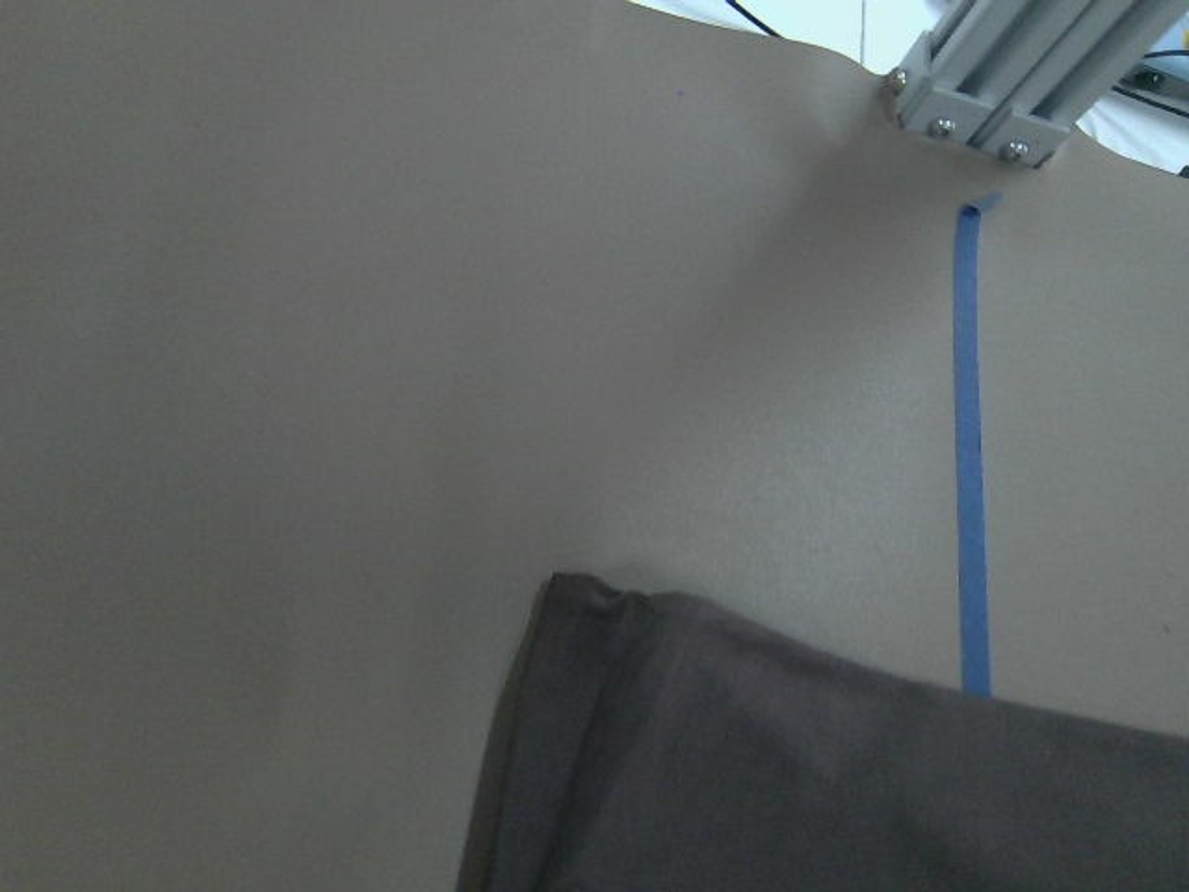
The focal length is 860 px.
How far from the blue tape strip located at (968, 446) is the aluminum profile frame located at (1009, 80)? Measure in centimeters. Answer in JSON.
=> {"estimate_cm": 13.8}
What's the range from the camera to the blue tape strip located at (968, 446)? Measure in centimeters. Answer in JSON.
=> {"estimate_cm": 30.2}
